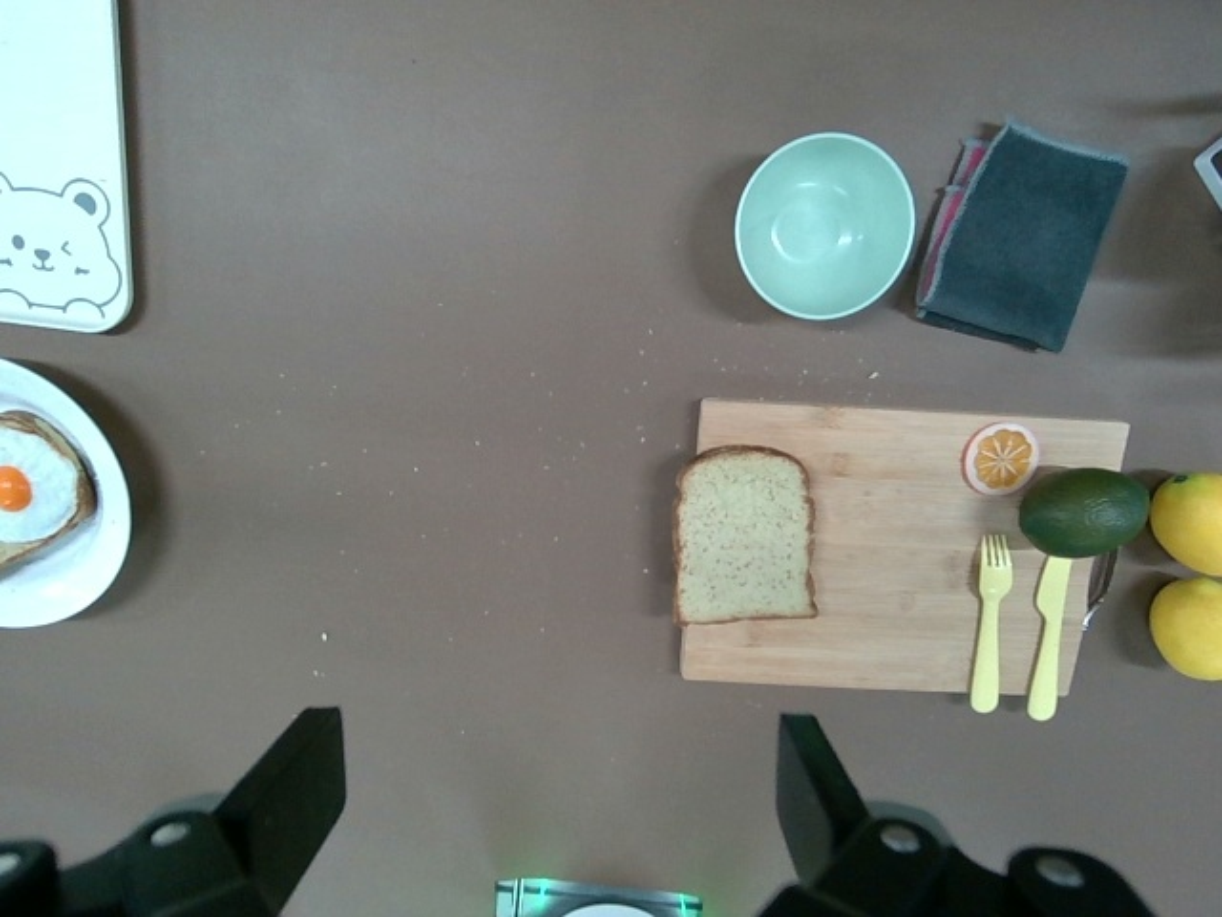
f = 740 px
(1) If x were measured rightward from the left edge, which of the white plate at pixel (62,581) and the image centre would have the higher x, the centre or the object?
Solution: The centre
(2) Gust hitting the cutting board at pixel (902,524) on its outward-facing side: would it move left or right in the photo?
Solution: Left
